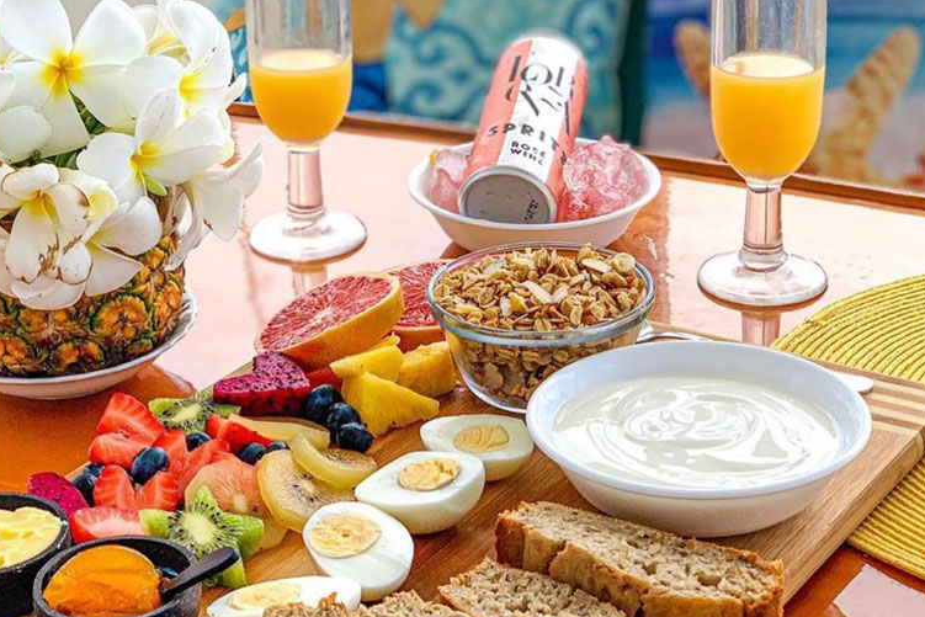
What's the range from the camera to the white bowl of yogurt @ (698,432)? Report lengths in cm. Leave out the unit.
103.1
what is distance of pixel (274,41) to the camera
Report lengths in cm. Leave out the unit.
133.7
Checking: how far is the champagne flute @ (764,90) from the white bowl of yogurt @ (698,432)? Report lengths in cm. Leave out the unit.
26.9
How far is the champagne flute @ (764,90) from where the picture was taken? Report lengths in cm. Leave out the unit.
124.2
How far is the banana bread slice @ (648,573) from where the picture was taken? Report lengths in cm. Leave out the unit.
95.9
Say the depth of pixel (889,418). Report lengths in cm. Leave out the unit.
109.2
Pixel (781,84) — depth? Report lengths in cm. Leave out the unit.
124.1
